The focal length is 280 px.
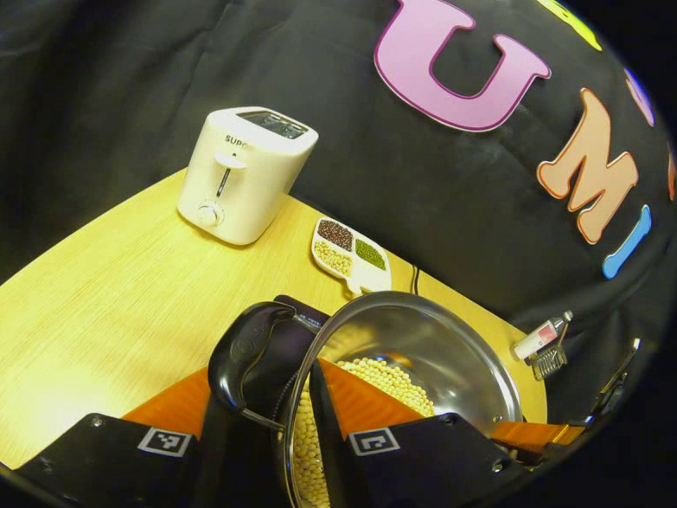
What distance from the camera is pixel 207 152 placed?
265mm

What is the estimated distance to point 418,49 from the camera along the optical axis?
13.90 inches

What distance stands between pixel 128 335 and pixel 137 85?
0.446m

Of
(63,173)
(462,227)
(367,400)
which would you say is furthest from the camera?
(462,227)

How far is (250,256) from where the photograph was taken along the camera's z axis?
344mm

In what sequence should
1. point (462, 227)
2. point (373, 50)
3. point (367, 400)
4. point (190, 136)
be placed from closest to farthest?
point (367, 400) → point (373, 50) → point (190, 136) → point (462, 227)

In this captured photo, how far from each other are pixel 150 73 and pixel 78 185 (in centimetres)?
26.3

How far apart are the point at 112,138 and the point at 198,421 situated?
51.2 centimetres

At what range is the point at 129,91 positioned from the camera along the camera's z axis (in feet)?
0.916

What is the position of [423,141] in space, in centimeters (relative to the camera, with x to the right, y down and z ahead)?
(16.8, -22.7, 45.7)

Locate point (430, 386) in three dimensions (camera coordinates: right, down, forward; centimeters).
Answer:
(10.3, 15.2, 24.5)

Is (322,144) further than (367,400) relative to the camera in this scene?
Yes

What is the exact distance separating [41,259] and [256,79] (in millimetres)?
482

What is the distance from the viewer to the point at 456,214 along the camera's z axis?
52.9cm

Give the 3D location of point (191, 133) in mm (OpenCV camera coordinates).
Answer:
(-281, -276, 444)

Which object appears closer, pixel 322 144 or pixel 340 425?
pixel 340 425

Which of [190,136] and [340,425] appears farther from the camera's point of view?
[190,136]

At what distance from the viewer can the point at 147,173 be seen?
448mm

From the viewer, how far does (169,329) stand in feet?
0.674

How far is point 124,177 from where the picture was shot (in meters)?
0.399

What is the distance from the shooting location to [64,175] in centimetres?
26.4

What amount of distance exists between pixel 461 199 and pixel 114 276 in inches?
22.68

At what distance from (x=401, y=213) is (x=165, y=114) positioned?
52.2cm
